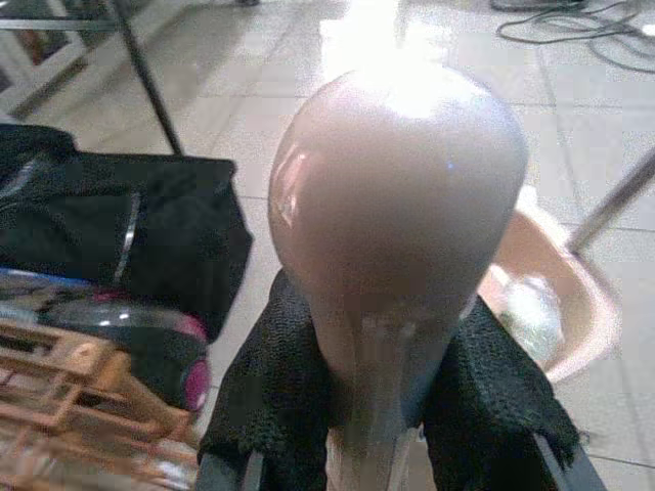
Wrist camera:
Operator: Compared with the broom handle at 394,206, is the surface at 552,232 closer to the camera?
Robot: No.
